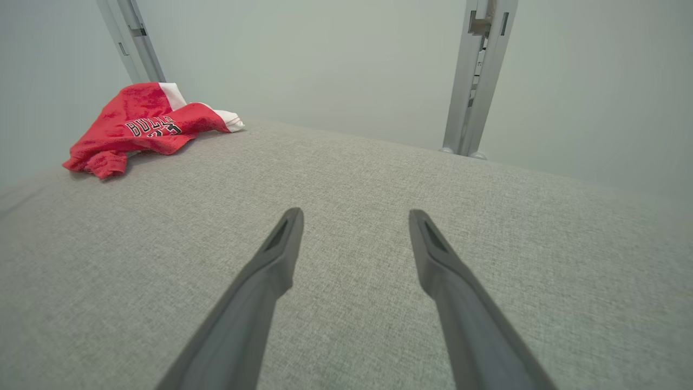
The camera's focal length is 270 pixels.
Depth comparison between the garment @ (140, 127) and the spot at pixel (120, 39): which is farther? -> The spot at pixel (120, 39).
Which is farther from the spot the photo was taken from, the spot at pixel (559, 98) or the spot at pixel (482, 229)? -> The spot at pixel (559, 98).
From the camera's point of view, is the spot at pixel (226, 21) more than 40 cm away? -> Yes.
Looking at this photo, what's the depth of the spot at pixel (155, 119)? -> 35.6 cm.
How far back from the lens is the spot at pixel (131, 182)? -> 28.8 cm.
